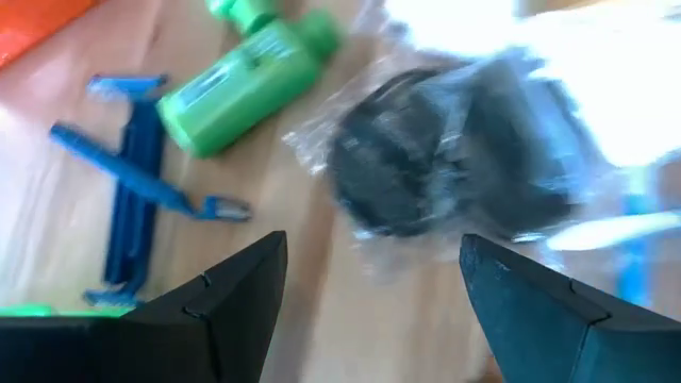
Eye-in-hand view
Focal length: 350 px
How far off is the point at column 198, row 213 from whoever took this picture? (in m) No need to be exact. Answer in a sentence.
Answer: In camera coordinates, the point at column 198, row 213 has a depth of 0.17 m.
Are the camera and the point at column 50, row 246 separated by more than 0.36 m?
Answer: No
Tell me the distance from the camera to the point at column 590, row 27. (in m) No need to be exact. Answer in a sentence.
Answer: The distance between the camera and the point at column 590, row 27 comes out to 0.17 m.
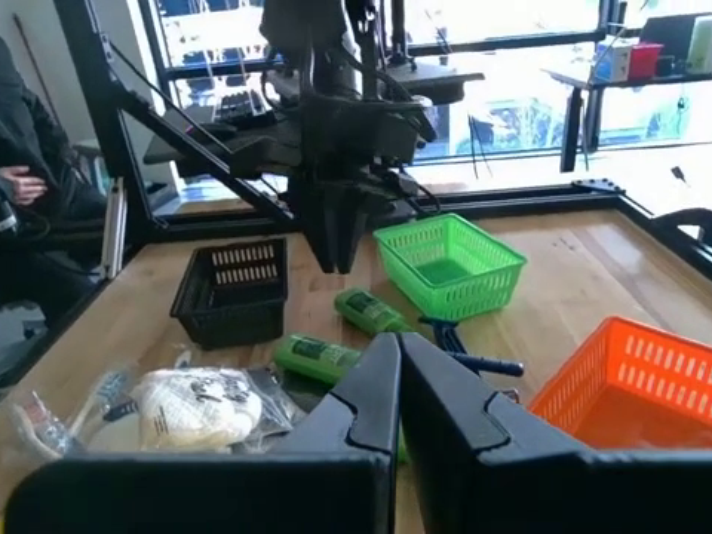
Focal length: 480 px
How far off is the point at column 83, row 478 from whoever took this picture? (in m) No need to be exact. Answer in a sentence.
Answer: In camera coordinates, the point at column 83, row 478 has a depth of 0.03 m.
Are the camera and the point at column 30, row 396 separated by more than 0.7 m?
Answer: No
Tell me the distance from the camera to the point at column 669, row 114. (in m) No need to be exact. Answer in a sentence.
Answer: The distance between the camera and the point at column 669, row 114 comes out to 3.36 m.
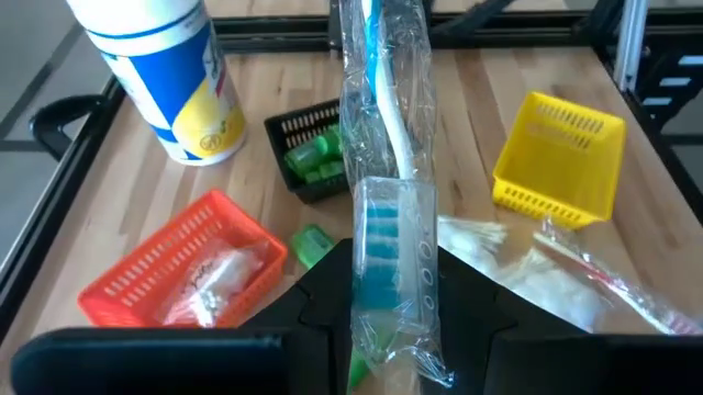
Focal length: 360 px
How far off is the point at column 680, row 308 from whoever took this picture? (in m) No need to be exact. Answer in a sentence.
Answer: In camera coordinates, the point at column 680, row 308 has a depth of 0.35 m.
Are the camera and the point at column 160, row 27 separated by more than 0.4 m?
Answer: No
Tell me the distance from the camera to the point at column 627, row 24. (in m) No need to be exact. Answer in a sentence.
Answer: The distance between the camera and the point at column 627, row 24 comes out to 0.51 m.
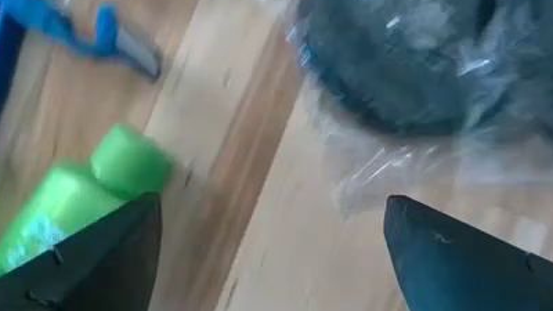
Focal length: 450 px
How far off is the point at column 260, row 13 from whoever took this picture? (in m) No need to be exact. Answer in a sentence.
Answer: In camera coordinates, the point at column 260, row 13 has a depth of 0.15 m.
Are the camera and the point at column 248, row 268 separated by more than 0.1 m?
Answer: Yes
Tell me the distance from the camera to the point at column 143, row 272. (in m) No need to be exact. Answer in a sentence.
Answer: The distance between the camera and the point at column 143, row 272 comes out to 0.09 m.
